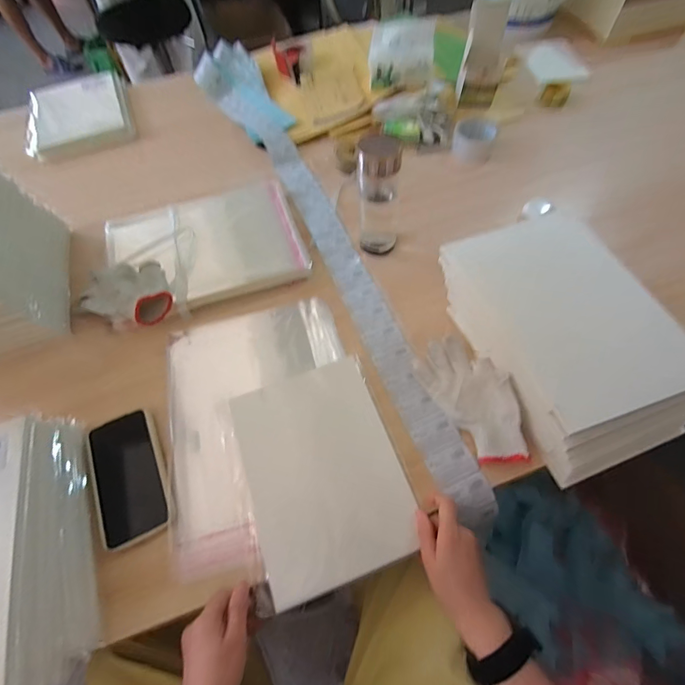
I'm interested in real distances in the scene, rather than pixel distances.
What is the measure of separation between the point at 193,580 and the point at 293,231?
0.536m

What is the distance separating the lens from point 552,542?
2.810 feet

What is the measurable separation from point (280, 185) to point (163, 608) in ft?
2.268

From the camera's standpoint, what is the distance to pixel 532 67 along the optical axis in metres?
0.967

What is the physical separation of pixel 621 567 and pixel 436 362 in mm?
762

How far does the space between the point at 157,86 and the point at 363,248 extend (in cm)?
75.6

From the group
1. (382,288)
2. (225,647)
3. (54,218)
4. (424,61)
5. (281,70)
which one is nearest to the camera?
(225,647)

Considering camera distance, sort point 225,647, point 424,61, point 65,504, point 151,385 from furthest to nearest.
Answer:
point 424,61 > point 151,385 > point 65,504 > point 225,647

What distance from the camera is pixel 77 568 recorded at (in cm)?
41.6

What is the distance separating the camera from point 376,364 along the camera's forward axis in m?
0.552

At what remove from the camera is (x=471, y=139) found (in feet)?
2.554

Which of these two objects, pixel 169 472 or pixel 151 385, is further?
pixel 151 385

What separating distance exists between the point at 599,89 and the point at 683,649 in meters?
1.278

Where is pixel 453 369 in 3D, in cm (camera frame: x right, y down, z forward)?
(15.6, 3.7, 52.3)

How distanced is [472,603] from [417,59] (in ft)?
3.322

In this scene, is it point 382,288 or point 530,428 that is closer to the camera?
point 530,428

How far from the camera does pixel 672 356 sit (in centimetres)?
38.6

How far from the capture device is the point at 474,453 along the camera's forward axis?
48.0cm

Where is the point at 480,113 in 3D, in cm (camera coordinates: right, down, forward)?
(32.3, -53.2, 86.6)

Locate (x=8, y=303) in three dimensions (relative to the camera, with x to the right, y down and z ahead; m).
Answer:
(-0.437, -0.052, 0.505)

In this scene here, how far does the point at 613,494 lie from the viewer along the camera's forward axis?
0.902 metres

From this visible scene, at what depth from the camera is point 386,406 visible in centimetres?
51.7

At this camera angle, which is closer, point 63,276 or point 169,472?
point 169,472
